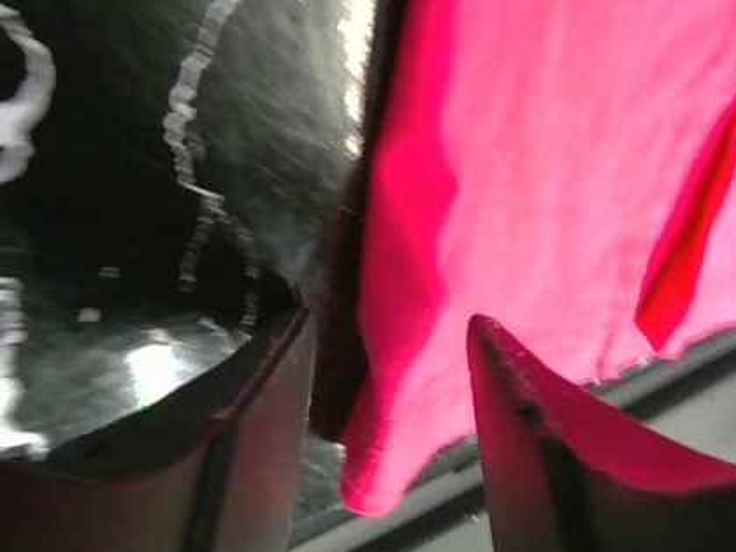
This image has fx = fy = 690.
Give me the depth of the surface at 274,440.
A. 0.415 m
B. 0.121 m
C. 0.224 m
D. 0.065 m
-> B. 0.121 m
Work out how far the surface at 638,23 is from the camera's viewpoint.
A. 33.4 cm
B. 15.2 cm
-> B. 15.2 cm
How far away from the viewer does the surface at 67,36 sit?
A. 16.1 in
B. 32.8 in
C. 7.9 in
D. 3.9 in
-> D. 3.9 in
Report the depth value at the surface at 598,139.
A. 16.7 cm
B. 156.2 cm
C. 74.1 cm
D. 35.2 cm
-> A. 16.7 cm
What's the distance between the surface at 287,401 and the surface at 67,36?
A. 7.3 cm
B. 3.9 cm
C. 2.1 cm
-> A. 7.3 cm
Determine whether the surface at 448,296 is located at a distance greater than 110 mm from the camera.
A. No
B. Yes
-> B. Yes
